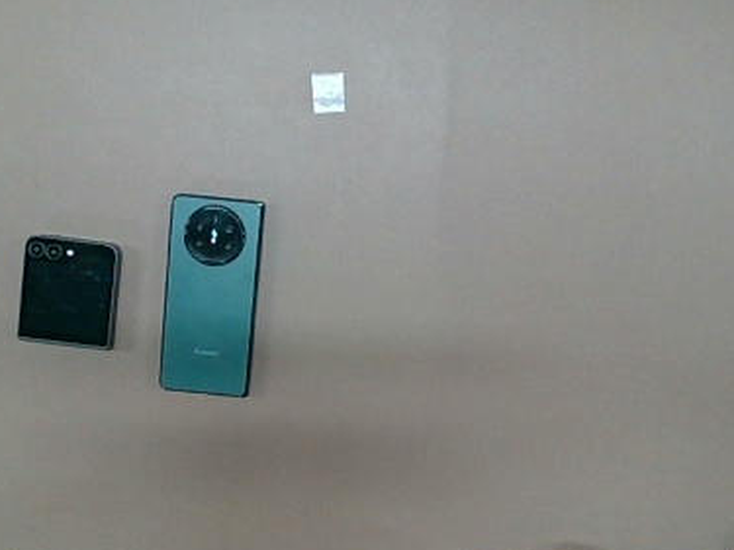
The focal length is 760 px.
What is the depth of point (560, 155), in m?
0.591
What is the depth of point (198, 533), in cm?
62.8
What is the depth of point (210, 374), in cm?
59.9
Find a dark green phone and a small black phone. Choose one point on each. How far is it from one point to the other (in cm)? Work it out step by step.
Dark green phone: pixel (214, 231), depth: about 58.2 cm
Small black phone: pixel (71, 276), depth: about 58.6 cm
Difference in the image plane: about 11.6 cm
Depth difference = 58.6 - 58.2 = 0.4 cm
Distance = sqrt(difference in the image plane^2 + depth difference^2) = sqrt(11.6^2 + 0.4^2) = 11.6 cm
